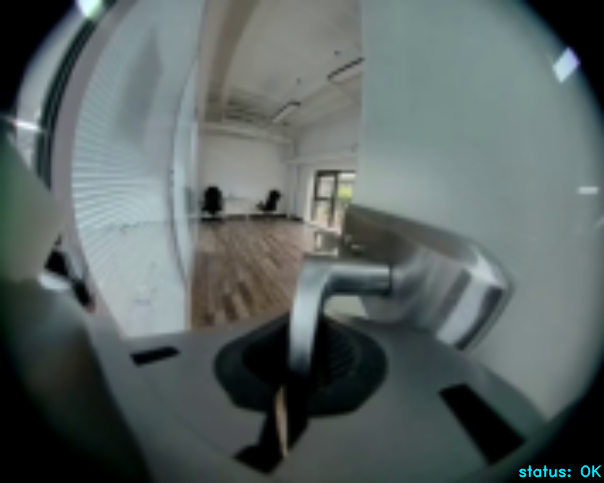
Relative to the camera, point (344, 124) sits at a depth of 2.93 metres.
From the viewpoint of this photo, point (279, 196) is 5.07 metres away.
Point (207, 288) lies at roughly 1.40 metres from the camera.
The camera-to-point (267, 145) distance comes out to 4.49 metres.
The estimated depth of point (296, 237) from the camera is 3.49 metres.
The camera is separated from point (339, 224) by 4.19 metres.
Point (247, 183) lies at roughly 4.56 metres from the camera.
